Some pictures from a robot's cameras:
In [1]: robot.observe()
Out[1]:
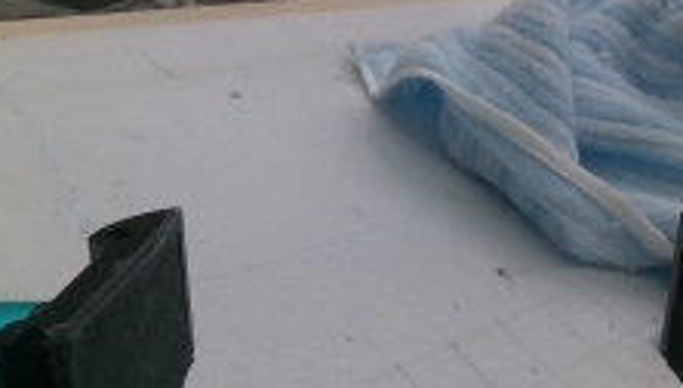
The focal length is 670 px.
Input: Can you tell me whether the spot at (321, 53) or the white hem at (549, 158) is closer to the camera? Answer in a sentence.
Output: In the depth comparison of the spot at (321, 53) and the white hem at (549, 158), the closer one is the white hem at (549, 158).
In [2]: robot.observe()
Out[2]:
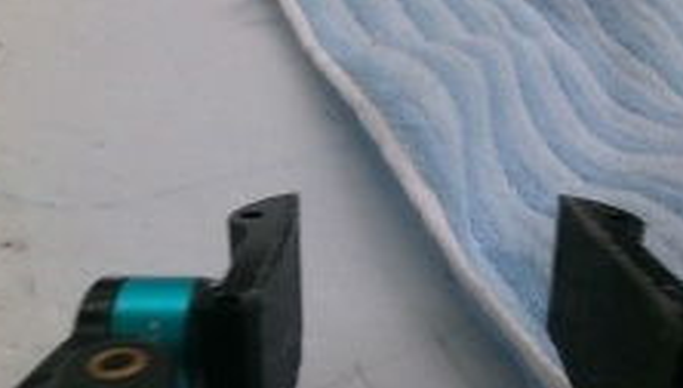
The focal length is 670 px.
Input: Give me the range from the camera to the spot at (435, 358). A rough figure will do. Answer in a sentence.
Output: The estimated depth of the spot at (435, 358) from the camera is 14 centimetres.
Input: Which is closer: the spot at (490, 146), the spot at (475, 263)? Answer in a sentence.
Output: Between the spot at (475, 263) and the spot at (490, 146), the nearer to the camera turns out to be the spot at (475, 263).
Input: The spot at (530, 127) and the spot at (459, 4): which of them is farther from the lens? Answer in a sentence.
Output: In this photo, of the spot at (530, 127) and the spot at (459, 4), the more distant one is the spot at (459, 4).
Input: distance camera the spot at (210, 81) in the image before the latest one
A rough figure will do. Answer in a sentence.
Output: In camera coordinates, the spot at (210, 81) in the image before the latest one has a depth of 33 centimetres.
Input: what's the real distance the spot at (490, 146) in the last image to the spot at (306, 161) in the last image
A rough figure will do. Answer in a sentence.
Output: A straight line from the spot at (490, 146) in the last image to the spot at (306, 161) in the last image would be 5 centimetres long.
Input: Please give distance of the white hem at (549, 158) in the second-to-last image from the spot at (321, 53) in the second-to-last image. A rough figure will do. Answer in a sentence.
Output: The distance of the white hem at (549, 158) in the second-to-last image from the spot at (321, 53) in the second-to-last image is about 17 centimetres.
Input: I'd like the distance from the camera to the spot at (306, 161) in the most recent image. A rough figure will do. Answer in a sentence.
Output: Measured from the camera, the spot at (306, 161) in the most recent image is 17 centimetres away.
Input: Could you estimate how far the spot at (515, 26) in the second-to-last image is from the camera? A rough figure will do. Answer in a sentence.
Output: The range from the camera to the spot at (515, 26) in the second-to-last image is 30 centimetres.
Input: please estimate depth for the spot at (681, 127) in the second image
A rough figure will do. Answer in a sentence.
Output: The distance from the camera to the spot at (681, 127) in the second image is 20 centimetres.
